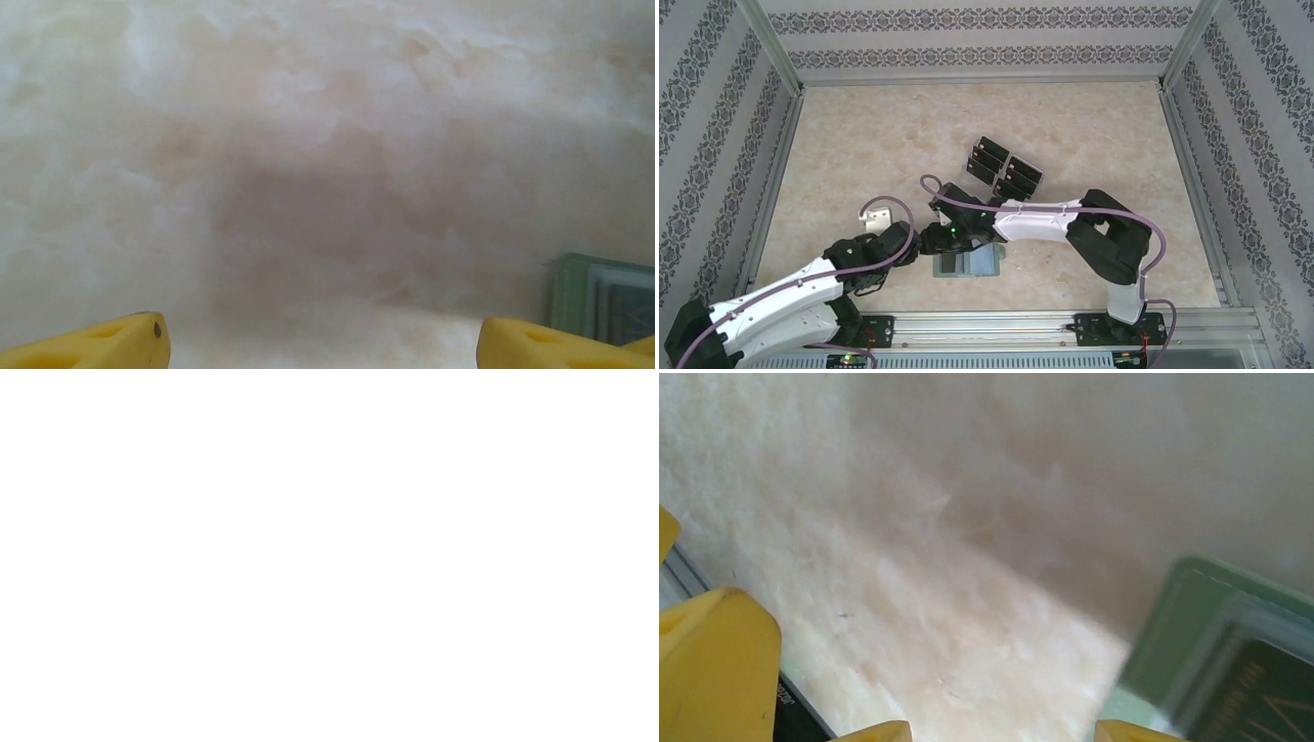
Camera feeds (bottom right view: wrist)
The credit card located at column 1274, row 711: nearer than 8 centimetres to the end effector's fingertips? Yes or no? Yes.
